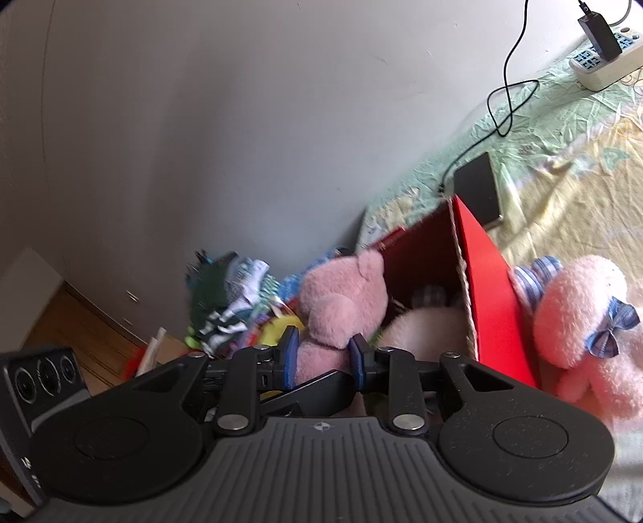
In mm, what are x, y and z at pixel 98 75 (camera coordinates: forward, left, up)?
(561, 662, 548)

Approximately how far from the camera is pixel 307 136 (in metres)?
0.621

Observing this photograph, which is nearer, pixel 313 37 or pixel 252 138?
pixel 313 37

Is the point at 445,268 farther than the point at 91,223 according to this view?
No

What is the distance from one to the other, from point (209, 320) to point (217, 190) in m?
0.360

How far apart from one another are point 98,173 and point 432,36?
1.136m

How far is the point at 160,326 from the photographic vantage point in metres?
1.689

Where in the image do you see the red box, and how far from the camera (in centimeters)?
(486, 282), 15.3 centimeters

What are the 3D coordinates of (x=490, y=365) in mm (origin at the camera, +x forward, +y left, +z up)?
(112, -73, -46)

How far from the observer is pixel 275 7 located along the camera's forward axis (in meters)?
0.419

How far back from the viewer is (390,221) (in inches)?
21.56

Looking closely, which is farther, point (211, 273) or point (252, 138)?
point (211, 273)

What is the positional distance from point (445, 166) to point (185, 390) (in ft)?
1.784

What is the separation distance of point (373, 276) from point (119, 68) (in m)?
0.883

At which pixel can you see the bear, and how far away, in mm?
(342, 306), 135 mm

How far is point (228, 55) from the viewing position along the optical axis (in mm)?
509

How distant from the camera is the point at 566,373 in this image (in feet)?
0.465

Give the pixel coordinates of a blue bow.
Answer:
(603, 342)

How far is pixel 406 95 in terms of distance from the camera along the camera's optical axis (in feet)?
1.650

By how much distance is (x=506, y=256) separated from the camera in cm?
26.8
